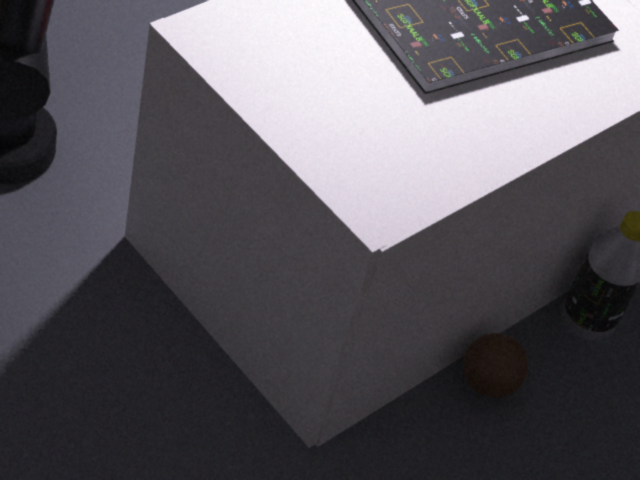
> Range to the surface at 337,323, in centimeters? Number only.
129
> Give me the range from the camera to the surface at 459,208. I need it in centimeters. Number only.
125
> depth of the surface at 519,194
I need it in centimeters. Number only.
132
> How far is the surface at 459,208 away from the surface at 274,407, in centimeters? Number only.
33
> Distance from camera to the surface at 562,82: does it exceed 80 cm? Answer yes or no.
Yes.
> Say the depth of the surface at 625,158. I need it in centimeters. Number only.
144
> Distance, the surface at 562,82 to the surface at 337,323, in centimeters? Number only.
32
